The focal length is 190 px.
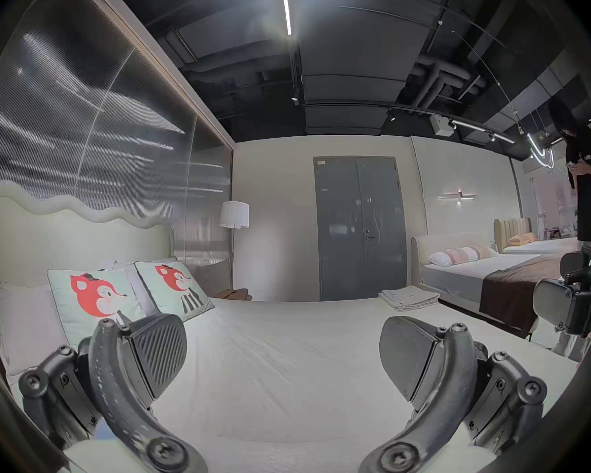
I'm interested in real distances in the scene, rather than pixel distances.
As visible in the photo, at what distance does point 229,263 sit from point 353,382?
8.555 ft

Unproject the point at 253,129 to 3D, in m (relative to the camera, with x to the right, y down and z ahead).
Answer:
(-0.756, -1.960, 3.101)

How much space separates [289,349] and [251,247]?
2.39 metres

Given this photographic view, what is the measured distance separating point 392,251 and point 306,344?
8.528 ft

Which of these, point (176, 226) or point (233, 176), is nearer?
point (176, 226)

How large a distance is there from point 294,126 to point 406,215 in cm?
246.1

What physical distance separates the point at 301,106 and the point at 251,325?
8.989 ft

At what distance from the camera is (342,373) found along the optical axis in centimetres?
48.4

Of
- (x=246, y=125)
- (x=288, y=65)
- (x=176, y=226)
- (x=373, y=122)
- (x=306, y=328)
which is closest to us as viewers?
(x=306, y=328)

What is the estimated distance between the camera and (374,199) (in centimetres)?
287.1

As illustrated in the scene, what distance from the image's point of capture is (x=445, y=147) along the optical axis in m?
2.78

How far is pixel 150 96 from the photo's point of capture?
1.03m

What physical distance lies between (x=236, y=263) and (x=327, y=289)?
1.49m

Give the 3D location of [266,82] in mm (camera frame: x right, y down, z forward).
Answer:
(-485, -2722, 2636)

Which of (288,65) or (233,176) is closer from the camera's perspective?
(288,65)

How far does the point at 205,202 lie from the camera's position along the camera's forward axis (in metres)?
2.18

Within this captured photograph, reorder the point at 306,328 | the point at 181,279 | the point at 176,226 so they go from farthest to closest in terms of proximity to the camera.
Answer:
the point at 176,226 > the point at 181,279 > the point at 306,328

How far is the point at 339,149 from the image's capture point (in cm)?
294.8

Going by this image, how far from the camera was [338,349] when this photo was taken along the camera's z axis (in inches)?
24.99

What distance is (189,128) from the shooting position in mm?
1751

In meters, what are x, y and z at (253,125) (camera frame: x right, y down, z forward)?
(-0.771, -2.074, 3.108)

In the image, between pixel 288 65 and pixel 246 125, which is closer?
pixel 288 65

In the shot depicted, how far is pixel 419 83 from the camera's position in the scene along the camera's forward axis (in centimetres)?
222.4
